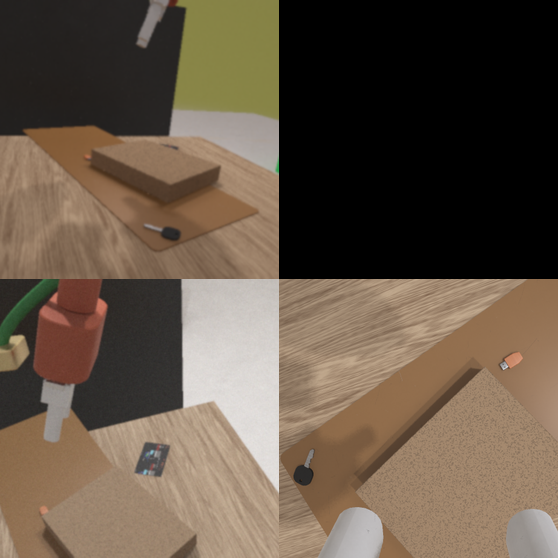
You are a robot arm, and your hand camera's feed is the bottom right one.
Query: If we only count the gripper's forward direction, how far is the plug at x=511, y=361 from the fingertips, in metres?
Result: approximately 0.24 m
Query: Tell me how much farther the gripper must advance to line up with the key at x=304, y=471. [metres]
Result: approximately 0.24 m
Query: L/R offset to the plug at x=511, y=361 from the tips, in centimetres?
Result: 7 cm right
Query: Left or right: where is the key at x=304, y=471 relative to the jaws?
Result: left
